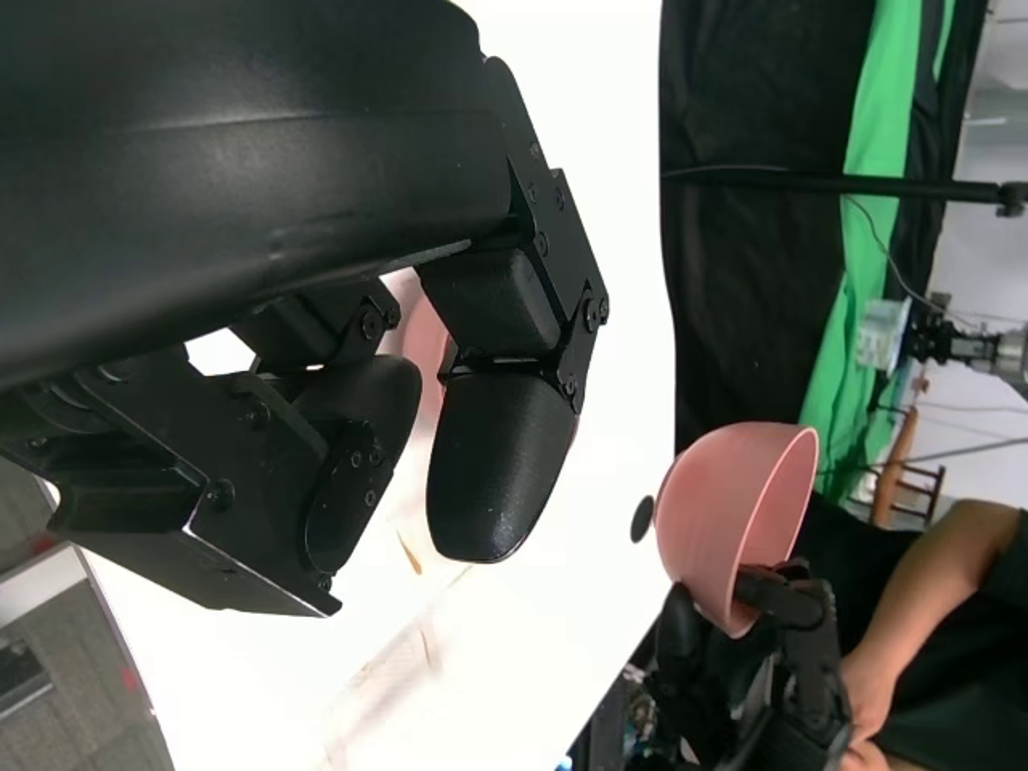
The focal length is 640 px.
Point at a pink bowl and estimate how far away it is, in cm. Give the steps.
Pixel: (733, 497)
Edge pixels: (694, 597), (764, 423)
Span in the image = √((764 - 694)² + (597 - 423)²) = 188 px
Real span ≈ 9.5 cm
Depth = focal length · real span / span in the image = 640 · 9.5 / 188 = 32.3 cm
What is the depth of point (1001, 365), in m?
1.21
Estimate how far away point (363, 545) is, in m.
0.39
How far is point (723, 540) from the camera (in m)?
0.29
